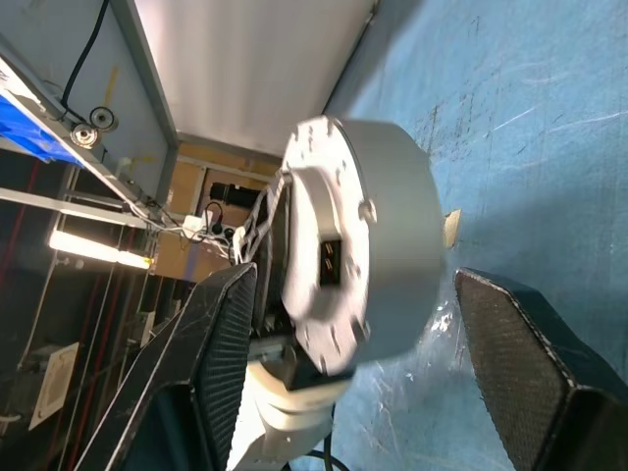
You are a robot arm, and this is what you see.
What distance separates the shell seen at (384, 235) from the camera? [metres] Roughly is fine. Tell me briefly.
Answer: Roughly 0.09 meters.
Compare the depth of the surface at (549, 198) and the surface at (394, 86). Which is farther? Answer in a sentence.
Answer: The surface at (394, 86) is more distant.
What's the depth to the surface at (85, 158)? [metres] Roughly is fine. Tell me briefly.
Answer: About 0.56 meters.
